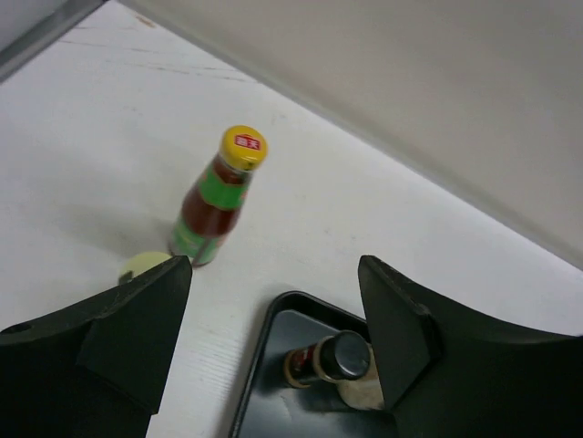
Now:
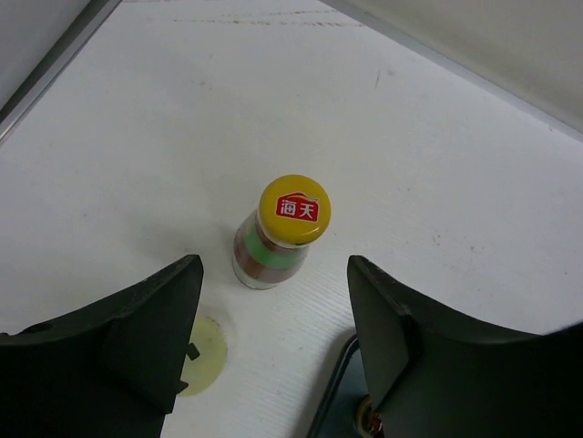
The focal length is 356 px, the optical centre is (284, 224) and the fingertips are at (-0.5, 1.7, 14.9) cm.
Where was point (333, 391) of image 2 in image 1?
[261, 354]
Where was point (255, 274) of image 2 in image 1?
[203, 226]
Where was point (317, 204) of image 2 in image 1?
[259, 141]
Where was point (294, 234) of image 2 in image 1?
[247, 157]
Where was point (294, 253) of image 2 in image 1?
[240, 187]
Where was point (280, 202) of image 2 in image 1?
[236, 138]
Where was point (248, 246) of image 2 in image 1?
[203, 194]
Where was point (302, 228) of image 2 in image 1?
[252, 154]
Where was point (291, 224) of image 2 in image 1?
[245, 151]
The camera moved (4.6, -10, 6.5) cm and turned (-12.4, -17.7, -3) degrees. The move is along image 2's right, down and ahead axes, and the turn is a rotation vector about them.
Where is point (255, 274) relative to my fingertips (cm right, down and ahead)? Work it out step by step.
In image 1: (203, 226)
Lens distortion: small
Without the rotation = (203, 226) rotated by (12.4, 17.7, 3) degrees = (316, 147)
Parallax in y = 147 - 274 = -127 px
Pixels from centre = 147 - 224 = -77 px
Depth = (focal length · move down - pixels from centre · move ahead) / parallax = (356 · (-10) - (-77) · 6.5) / (-127) = (-3560 - (-500.5)) / (-127) = -3059.5 / (-127) = 24.1 cm
Right of the camera = (x - centre x) · depth / focal length = (255 - 284) · 24.1 / 356 = -2.0 cm
Down from the camera = (y - centre y) · depth / focal length = (274 - 224) · 24.1 / 356 = 3.4 cm
Offset = (right, down, depth) - fingertips = (-2.0, 3.4, 24.1) - (-0.5, 1.7, 14.9) = (-1.5, 1.7, 9.2) cm
Would closing now pinch that exact spot? no
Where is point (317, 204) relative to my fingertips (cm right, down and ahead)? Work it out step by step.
In image 1: (259, 141)
Lens distortion: small
Without the rotation = (259, 141) rotated by (12.4, 17.7, 3) degrees = (381, 51)
Parallax in y = 51 - 204 = -153 px
Pixels from centre = 51 - 224 = -173 px
Depth = (focal length · move down - pixels from centre · move ahead) / parallax = (356 · (-10) - (-173) · 6.5) / (-153) = (-3560 - (-1124.5)) / (-153) = -2435.5 / (-153) = 15.9 cm
Right of the camera = (x - centre x) · depth / focal length = (317 - 284) · 15.9 / 356 = 1.5 cm
Down from the camera = (y - centre y) · depth / focal length = (204 - 224) · 15.9 / 356 = -0.9 cm
Offset = (right, down, depth) - fingertips = (1.5, -0.9, 15.9) - (-0.5, 1.7, 14.9) = (2.0, -2.6, 1.0) cm
Would closing now pinch that exact spot? no
